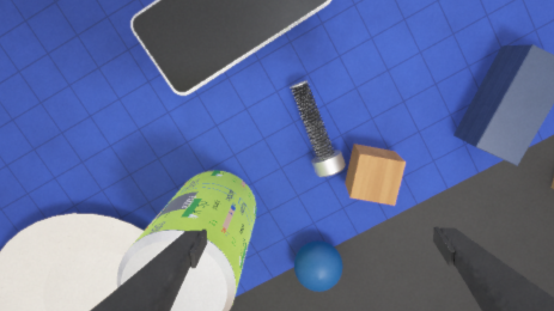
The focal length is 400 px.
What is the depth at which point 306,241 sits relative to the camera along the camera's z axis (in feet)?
1.131

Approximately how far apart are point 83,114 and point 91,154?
34 millimetres

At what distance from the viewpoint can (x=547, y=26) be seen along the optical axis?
29.0 centimetres

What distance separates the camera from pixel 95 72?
1.044ft

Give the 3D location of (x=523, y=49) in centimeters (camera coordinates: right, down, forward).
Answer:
(17.1, -7.3, 26.3)

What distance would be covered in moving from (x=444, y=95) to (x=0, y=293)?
1.327ft

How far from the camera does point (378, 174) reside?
291 mm

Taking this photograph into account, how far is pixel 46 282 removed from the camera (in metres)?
0.363

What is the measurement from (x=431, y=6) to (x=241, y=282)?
0.913 ft

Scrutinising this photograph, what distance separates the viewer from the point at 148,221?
348 mm

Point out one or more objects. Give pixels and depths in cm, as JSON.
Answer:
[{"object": "block", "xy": [513, 101], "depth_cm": 26.4}, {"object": "can", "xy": [223, 255], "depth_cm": 22.0}, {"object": "phone", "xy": [232, 7], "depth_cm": 29.2}, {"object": "bolt", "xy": [317, 133], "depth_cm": 30.3}, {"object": "cube", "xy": [375, 175], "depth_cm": 29.1}, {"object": "plate", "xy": [60, 281], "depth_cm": 36.2}]

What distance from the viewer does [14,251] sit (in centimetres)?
34.2

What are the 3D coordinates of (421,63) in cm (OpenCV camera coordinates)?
(11.4, -7.2, 30.3)

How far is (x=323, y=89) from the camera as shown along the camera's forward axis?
312 mm
